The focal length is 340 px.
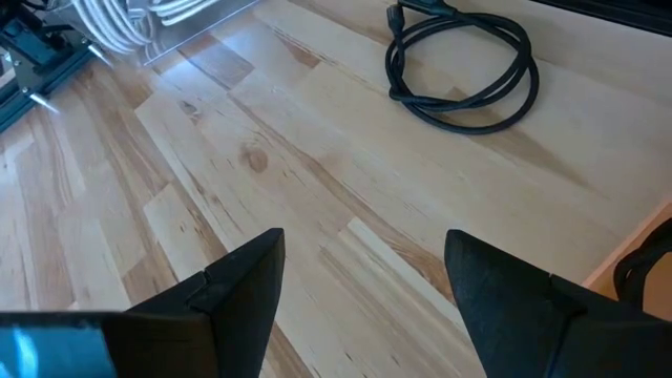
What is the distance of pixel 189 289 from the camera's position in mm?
67

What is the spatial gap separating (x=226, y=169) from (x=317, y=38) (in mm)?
165

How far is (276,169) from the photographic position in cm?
28.6

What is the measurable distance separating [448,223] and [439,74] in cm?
13.0

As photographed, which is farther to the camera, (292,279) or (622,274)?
(292,279)

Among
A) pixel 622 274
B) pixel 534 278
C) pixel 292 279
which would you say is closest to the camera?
pixel 534 278

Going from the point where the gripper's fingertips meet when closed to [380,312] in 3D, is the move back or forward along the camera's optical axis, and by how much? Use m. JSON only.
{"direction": "forward", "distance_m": 0.096}

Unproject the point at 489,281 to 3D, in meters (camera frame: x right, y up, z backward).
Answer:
(0.036, -0.021, -0.081)

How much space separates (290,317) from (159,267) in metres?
0.132

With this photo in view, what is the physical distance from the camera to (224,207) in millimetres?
287

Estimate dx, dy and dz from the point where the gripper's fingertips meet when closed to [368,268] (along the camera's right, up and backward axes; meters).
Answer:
(0.009, -0.030, -0.111)

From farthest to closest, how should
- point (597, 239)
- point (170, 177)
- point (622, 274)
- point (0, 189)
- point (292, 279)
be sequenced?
point (0, 189) > point (170, 177) > point (292, 279) > point (597, 239) > point (622, 274)

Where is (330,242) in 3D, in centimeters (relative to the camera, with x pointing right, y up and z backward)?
(-0.6, -3.5, -23.8)

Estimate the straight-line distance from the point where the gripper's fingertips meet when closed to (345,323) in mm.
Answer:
117

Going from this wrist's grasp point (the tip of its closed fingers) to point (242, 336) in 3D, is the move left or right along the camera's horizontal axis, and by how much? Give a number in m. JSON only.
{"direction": "left", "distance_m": 0.031}

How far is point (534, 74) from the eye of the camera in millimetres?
236

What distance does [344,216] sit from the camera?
0.244 m

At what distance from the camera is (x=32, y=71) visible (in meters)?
0.505

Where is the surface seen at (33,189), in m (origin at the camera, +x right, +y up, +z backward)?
(-0.367, 0.003, -0.404)

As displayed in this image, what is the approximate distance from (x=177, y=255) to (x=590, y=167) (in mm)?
302

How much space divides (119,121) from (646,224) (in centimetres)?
49.7

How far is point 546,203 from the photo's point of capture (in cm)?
20.2

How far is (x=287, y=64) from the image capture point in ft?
1.137

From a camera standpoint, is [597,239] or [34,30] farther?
[34,30]

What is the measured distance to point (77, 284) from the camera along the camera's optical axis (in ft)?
0.996

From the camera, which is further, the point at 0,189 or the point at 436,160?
the point at 0,189

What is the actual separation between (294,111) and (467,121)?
150 mm
